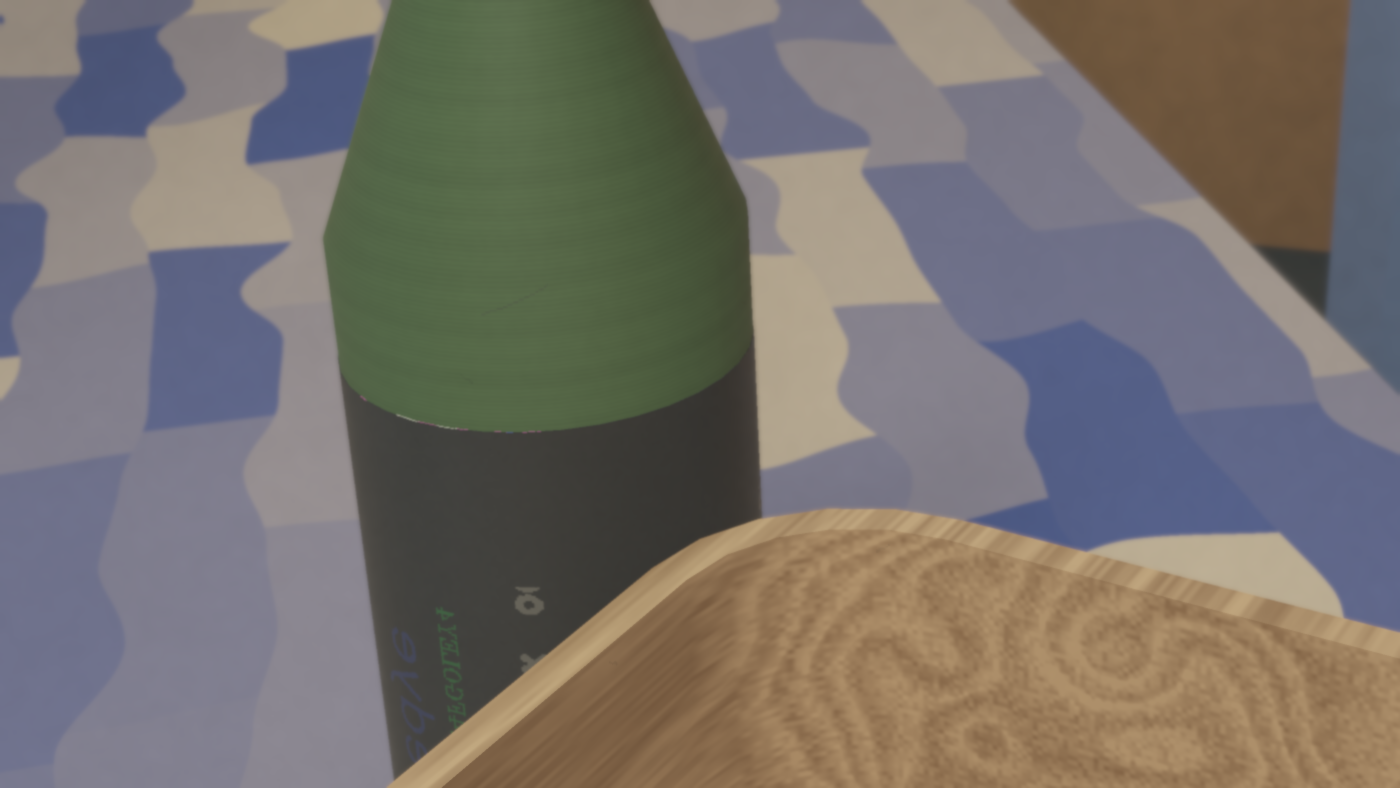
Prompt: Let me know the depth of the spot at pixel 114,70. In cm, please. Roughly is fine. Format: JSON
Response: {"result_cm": 69}

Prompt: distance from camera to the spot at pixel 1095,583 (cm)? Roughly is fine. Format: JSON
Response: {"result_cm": 23}

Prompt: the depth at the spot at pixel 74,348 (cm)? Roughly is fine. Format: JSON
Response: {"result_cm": 51}

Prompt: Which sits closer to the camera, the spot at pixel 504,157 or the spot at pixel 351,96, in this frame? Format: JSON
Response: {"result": "spot at pixel 504,157"}

